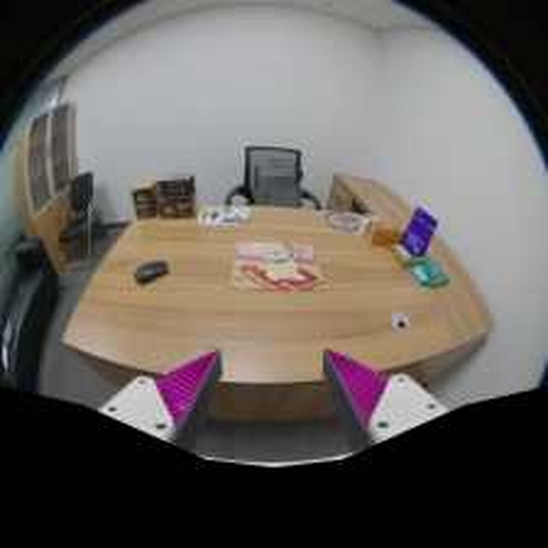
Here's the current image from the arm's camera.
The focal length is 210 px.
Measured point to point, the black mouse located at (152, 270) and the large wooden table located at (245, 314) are 295mm apart.
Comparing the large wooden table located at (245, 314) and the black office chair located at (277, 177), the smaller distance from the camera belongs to the large wooden table.
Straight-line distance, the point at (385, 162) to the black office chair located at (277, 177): 1011mm.
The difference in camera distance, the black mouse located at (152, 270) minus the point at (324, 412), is -213mm.
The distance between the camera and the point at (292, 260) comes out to 658mm.
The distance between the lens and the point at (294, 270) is 626mm.
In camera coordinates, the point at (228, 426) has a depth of 866mm.
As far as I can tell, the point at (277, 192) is 1382mm from the camera.
